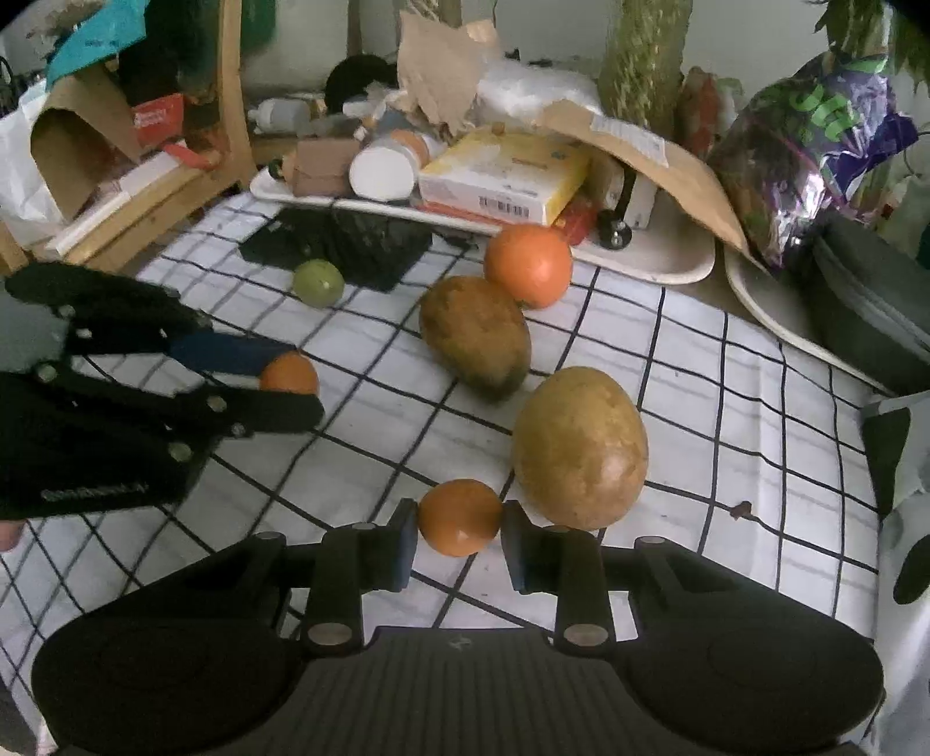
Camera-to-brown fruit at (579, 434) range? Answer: Maybe 0.150 metres.
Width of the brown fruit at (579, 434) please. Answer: I'd put it at 0.057 metres.
